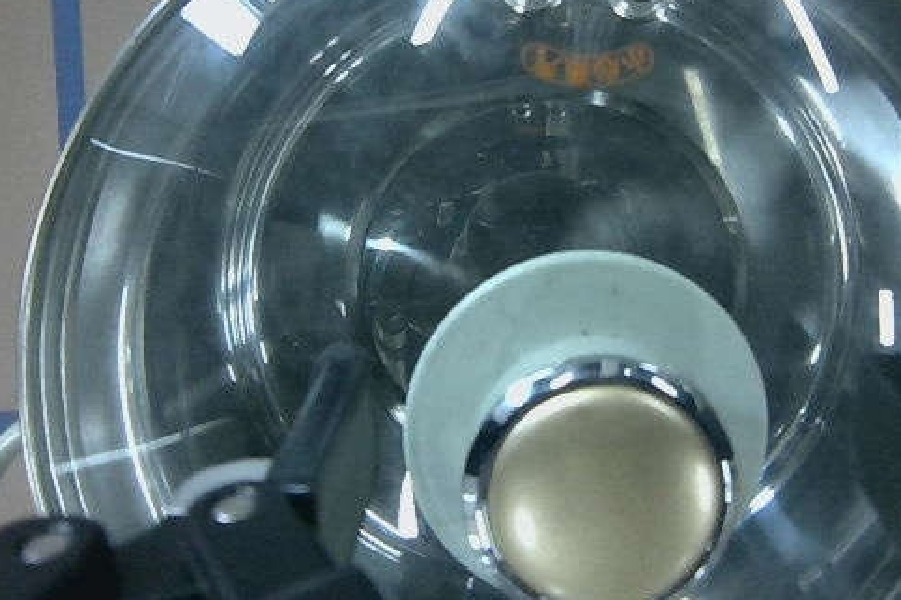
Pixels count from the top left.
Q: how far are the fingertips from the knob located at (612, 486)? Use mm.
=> 25
